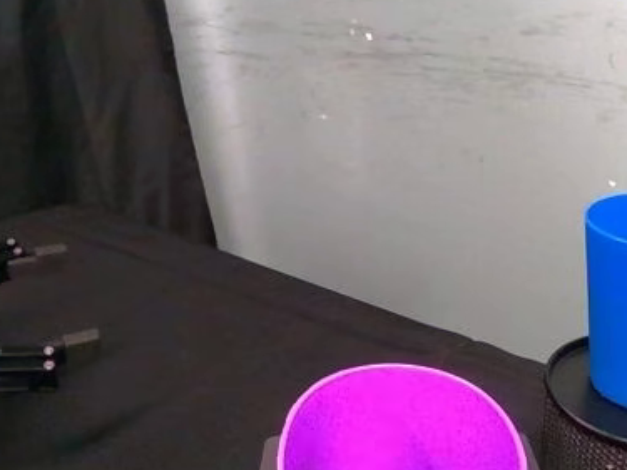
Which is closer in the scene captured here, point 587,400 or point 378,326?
point 587,400

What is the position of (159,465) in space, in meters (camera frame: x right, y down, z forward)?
(-0.094, 0.141, 0.406)

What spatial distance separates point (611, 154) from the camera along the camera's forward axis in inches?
26.64

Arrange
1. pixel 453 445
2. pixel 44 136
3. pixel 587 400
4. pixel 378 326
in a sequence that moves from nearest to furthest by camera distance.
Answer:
pixel 453 445 → pixel 587 400 → pixel 378 326 → pixel 44 136

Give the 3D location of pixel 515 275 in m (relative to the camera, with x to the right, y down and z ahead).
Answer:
(0.252, 0.050, 0.808)

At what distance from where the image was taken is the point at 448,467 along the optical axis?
164 millimetres

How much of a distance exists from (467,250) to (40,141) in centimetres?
57.0

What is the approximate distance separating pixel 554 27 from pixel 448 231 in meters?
0.288

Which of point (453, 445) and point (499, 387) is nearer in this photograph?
point (453, 445)

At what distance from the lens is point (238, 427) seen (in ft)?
1.426

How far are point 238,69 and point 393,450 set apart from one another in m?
0.908

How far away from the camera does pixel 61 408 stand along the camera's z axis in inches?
18.41

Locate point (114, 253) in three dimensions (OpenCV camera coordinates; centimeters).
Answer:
(-21.2, 2.0, 71.5)

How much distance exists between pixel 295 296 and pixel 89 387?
0.189 metres

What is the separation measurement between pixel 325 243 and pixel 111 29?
0.426 m

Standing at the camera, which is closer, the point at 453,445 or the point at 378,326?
the point at 453,445

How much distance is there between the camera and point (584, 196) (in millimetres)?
713

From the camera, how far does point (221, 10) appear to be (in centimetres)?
99.1

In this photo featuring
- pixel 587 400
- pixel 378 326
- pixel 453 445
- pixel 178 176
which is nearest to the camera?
pixel 453 445

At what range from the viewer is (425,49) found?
0.784m

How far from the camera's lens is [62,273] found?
676 mm

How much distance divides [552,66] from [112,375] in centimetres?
52.9

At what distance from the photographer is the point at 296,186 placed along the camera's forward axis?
1018 mm
